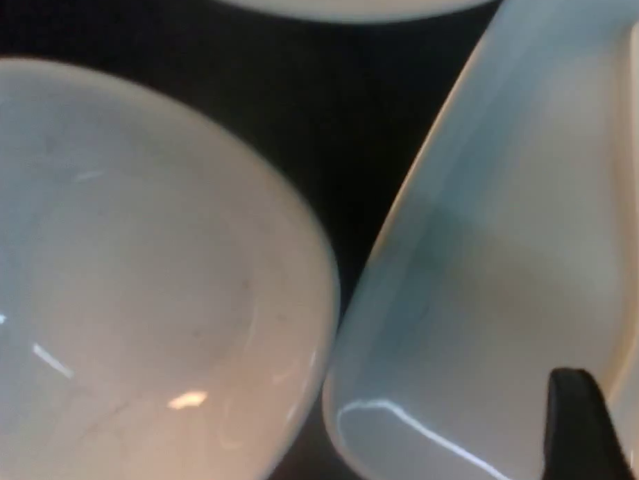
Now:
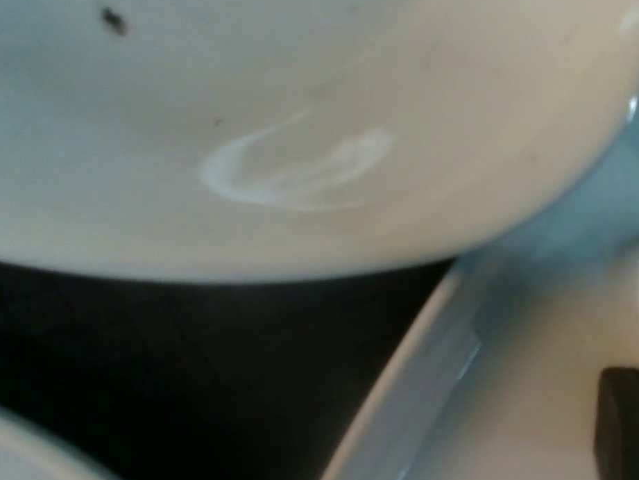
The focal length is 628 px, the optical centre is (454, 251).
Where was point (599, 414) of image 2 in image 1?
on the gripper
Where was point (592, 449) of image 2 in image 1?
on the gripper
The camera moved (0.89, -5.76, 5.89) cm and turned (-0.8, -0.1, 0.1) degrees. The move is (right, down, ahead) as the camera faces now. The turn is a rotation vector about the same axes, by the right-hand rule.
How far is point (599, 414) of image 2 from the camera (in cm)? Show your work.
In image 1: it moves with the camera, so can't triangulate
Depth ≈ 9.2 cm
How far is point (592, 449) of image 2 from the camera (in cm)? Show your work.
In image 1: it moves with the camera, so can't triangulate
Depth ≈ 8.5 cm
